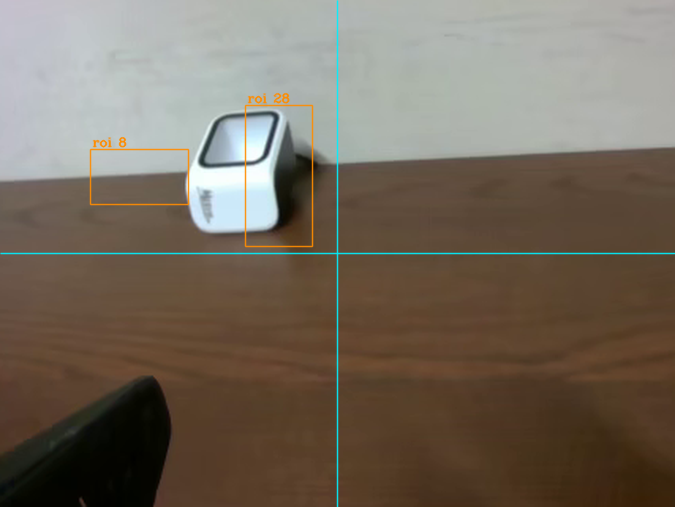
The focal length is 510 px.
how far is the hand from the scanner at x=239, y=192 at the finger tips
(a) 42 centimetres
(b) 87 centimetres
(a)
